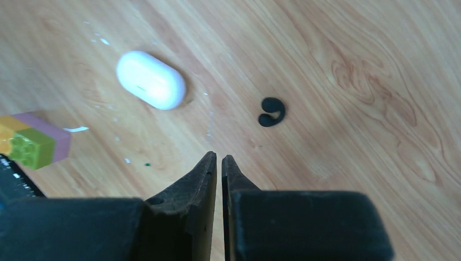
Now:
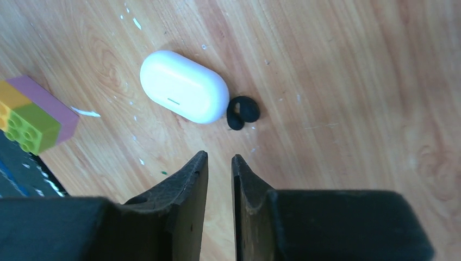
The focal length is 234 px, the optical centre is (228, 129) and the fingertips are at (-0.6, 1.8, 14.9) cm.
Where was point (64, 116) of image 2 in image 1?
[58, 134]
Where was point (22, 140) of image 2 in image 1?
[22, 157]
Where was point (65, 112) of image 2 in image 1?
[59, 133]
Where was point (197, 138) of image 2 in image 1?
[166, 119]
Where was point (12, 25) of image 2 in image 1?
[14, 71]
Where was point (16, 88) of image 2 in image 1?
[17, 119]
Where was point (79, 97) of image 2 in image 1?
[70, 117]
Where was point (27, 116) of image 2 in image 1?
[27, 135]
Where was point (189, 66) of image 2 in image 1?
[149, 59]
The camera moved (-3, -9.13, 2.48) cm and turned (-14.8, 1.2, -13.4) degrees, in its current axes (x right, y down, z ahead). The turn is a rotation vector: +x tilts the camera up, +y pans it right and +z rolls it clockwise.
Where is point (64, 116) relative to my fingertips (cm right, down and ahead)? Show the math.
Match in image 1: (58, 134)
Lens distortion: small
Without the rotation = (58, 134) rotated by (14.8, -1.2, 13.4) degrees = (52, 29)
Parallax in y = 29 - 116 = -87 px
Pixels from centre = 29 - 129 = -100 px
Depth = (focal length * move down - pixels from centre * move ahead) / parallax = (234 * (-9.13) - (-100) * 2.48) / (-87) = (-2136.42 - (-248)) / (-87) = -1888.42 / (-87) = 21.7 cm
Right of the camera = (x - centre x) * depth / focal length = (64 - 228) * 21.7 / 234 = -15.2 cm
Down from the camera = (y - centre y) * depth / focal length = (116 - 129) * 21.7 / 234 = -1.2 cm
From the fingertips = (right, down, depth) - fingertips = (-15.2, -1.2, 21.7) - (-0.6, 1.8, 14.9) = (-14.6, -3.0, 6.8) cm
Would the fingertips close on that exact spot? no
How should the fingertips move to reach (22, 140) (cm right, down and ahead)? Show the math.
Match in image 1: (22, 157)
Lens distortion: small
Without the rotation = (22, 157) rotated by (14.8, -1.2, 13.4) degrees = (13, 45)
Parallax in y = 45 - 140 = -95 px
Pixels from centre = 45 - 129 = -84 px
Depth = (focal length * move down - pixels from centre * move ahead) / parallax = (234 * (-9.13) - (-84) * 2.48) / (-95) = (-2136.42 - (-208.32)) / (-95) = -1928.1 / (-95) = 20.3 cm
Right of the camera ≈ -18.1 cm
Down from the camera ≈ 0.9 cm
From the fingertips = (right, down, depth) - fingertips = (-18.1, 0.9, 20.3) - (-0.6, 1.8, 14.9) = (-17.5, -0.9, 5.4) cm
Would the fingertips close on that exact spot? no
